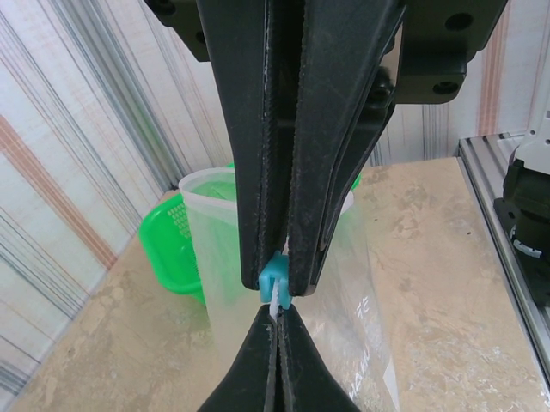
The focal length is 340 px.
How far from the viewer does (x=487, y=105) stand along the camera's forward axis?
25.81 inches

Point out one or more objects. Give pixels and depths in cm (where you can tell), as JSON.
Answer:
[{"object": "bag", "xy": [232, 283]}, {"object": "pale zipper", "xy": [276, 300], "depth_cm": 8.5}, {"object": "slider", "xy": [271, 280], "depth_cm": 9.0}]

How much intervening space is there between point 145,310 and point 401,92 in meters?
0.58

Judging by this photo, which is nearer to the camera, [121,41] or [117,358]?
[117,358]

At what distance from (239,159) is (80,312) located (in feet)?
2.26

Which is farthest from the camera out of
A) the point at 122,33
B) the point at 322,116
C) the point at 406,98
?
the point at 122,33

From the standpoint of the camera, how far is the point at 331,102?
0.239 ft

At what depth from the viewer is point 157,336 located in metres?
0.53

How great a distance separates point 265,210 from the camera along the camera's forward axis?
0.08 m

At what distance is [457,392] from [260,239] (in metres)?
0.39

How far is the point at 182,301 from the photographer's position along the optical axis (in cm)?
57.5

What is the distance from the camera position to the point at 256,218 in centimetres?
8.4

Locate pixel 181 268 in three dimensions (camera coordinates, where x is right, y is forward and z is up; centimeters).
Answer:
(-16.3, 60.7, -11.7)

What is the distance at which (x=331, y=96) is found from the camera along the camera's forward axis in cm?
7.2

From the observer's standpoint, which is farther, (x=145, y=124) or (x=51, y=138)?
(x=145, y=124)

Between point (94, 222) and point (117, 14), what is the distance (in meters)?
0.45

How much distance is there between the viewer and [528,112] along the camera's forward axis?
648 millimetres

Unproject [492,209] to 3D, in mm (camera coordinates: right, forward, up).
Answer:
(356, 534, -8)
